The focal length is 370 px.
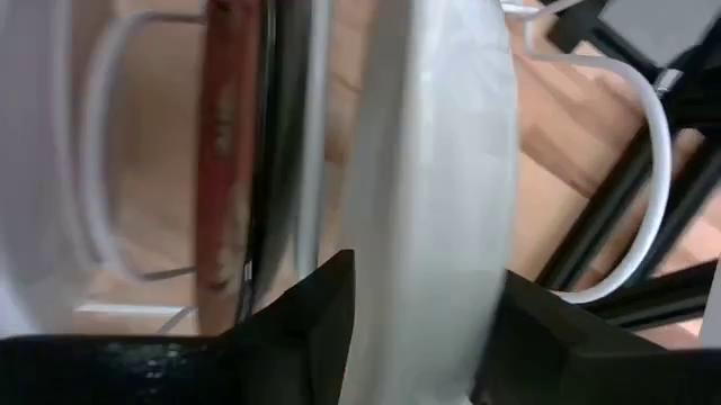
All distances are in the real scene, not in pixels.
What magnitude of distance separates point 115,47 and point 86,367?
0.284 metres

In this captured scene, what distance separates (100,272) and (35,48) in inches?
6.23

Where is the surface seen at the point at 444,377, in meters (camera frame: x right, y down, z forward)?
(0.017, 0.037, 0.077)

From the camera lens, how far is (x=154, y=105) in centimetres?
25.5

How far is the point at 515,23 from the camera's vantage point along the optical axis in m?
0.276

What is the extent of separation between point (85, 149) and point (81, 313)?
122 mm

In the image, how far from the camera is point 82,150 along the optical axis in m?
0.253

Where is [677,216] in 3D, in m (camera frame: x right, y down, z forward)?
(0.259, 0.008, 0.297)

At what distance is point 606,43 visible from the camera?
287mm

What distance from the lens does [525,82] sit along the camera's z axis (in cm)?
28.4

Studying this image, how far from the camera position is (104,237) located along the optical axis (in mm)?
263

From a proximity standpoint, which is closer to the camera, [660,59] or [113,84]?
[113,84]

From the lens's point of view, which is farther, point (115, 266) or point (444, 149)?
point (115, 266)

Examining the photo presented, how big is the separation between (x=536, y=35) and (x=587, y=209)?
147 mm

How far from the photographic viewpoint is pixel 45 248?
0.850 feet

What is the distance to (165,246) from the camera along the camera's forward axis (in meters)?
0.269

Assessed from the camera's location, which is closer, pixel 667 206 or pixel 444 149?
pixel 444 149
